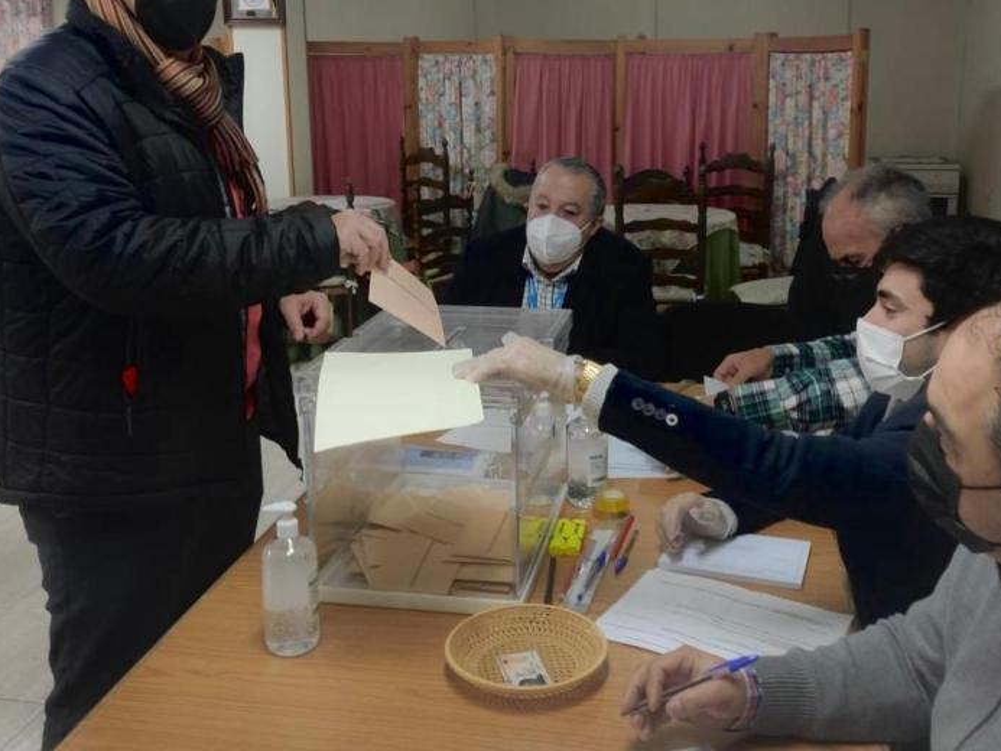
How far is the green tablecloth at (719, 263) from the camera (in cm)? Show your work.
Edges: (723, 228), (721, 299)
True size ≈ 37.5 cm
Size in pixels = √((723 − 721)² + (299 − 228)²) = 71 px
Focal length ≈ 1020 px
Distance from the camera = focal length × true size / size in pixels = 1020 × 37.5 / 71 = 538.7 cm
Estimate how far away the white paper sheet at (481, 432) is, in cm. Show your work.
Edges: (437, 438), (512, 448)
True size ≈ 11.0 cm
Size in pixels = √((512 − 437)² + (448 − 438)²) = 76 px
Distance from the camera = focal length × true size / size in pixels = 1020 × 11.0 / 76 = 147.6 cm
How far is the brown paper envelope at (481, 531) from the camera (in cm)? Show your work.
Edges: (458, 536), (512, 536)
True size ≈ 7.4 cm
Size in pixels = 512 − 458 = 54 px
Distance from the camera = focal length × true size / size in pixels = 1020 × 7.4 / 54 = 139.8 cm
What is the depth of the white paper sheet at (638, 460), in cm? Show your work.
Edges: (607, 474), (679, 475)
True size ≈ 13.0 cm
Size in pixels = √((679 − 607)² + (475 − 474)²) = 72 px
Distance from the camera = focal length × true size / size in pixels = 1020 × 13.0 / 72 = 184.2 cm
